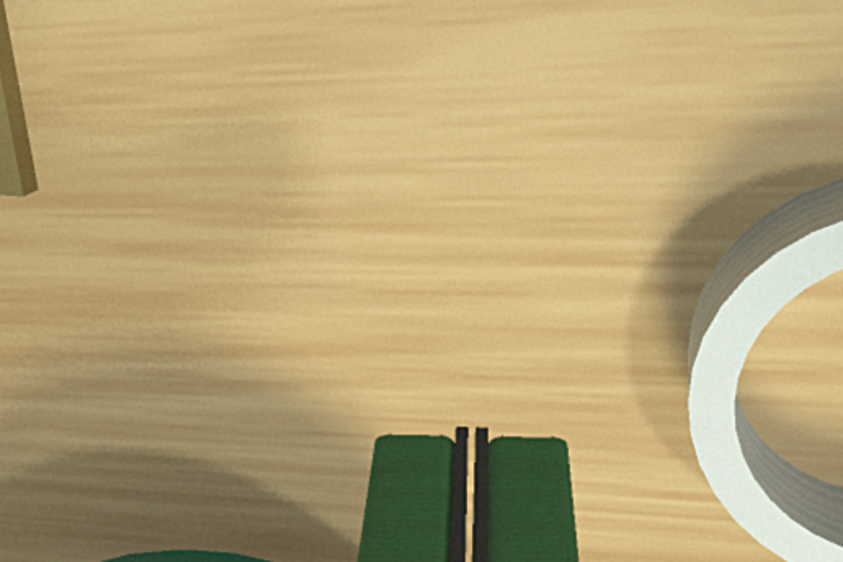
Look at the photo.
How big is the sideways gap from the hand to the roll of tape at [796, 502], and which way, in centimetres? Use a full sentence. Taken left-right from the claw, the roll of tape at [796, 502] is located 7.5 centimetres right.
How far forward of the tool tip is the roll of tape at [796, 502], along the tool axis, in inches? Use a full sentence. For the fingertips to be even with the roll of tape at [796, 502], the arm must advance 2.8 inches.
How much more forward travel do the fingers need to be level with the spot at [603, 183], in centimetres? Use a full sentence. The remaining forward travel before the fingers are even with the spot at [603, 183] is 11.1 centimetres.
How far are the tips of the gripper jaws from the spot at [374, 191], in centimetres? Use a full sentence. The gap from the gripper tips to the spot at [374, 191] is around 12.8 centimetres.
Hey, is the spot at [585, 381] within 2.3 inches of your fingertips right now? Nope
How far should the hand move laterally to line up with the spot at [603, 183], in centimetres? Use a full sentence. The side-to-side move that centers the gripper on the spot at [603, 183] is 2.9 centimetres right.
